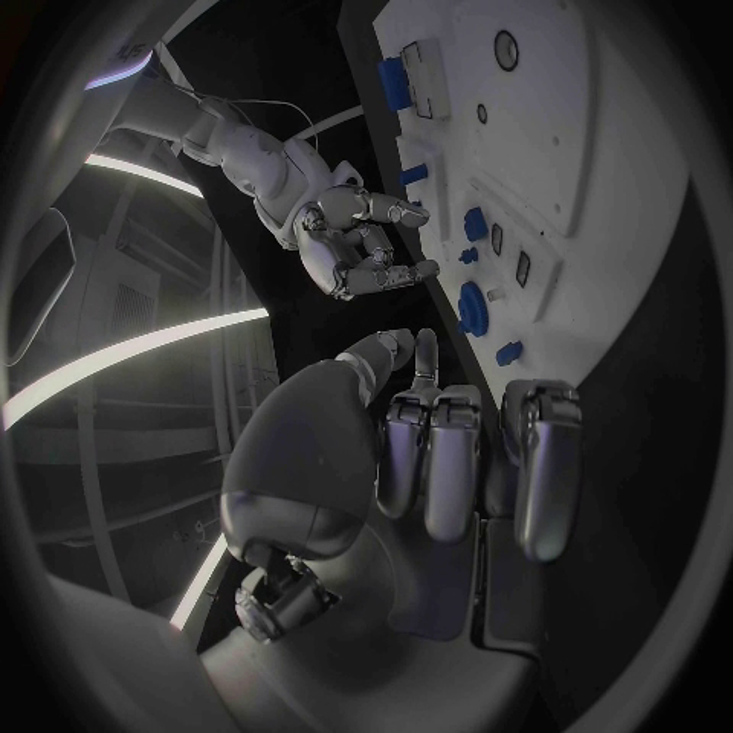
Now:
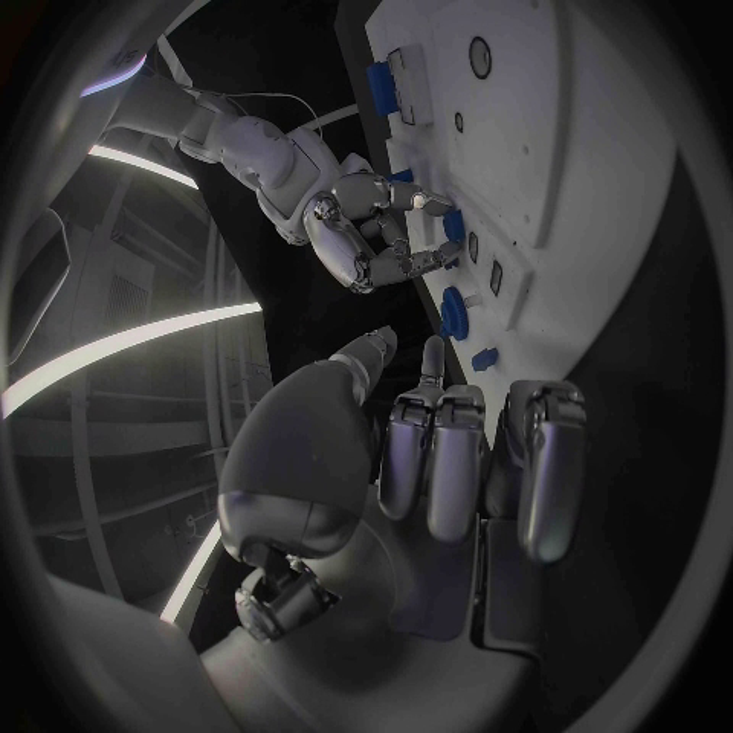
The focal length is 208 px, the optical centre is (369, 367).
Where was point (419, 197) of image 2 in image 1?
moved
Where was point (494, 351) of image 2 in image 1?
[518, 345]
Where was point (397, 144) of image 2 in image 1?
[409, 140]
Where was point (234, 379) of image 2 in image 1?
[241, 385]
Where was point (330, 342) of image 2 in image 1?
[336, 343]
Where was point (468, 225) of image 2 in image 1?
[490, 217]
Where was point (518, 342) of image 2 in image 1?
[545, 334]
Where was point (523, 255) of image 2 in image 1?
[551, 245]
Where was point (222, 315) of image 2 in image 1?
[228, 321]
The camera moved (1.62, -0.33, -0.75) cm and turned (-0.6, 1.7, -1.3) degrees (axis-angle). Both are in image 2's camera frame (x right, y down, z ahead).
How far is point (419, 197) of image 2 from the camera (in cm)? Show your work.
Same point in image 1: it moved, so can't triangulate
Depth ≈ 16.9 cm
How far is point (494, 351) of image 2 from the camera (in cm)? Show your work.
Same point in image 1: (518, 345)
Lens distortion: too large to triangulate
Depth ≈ 17.7 cm
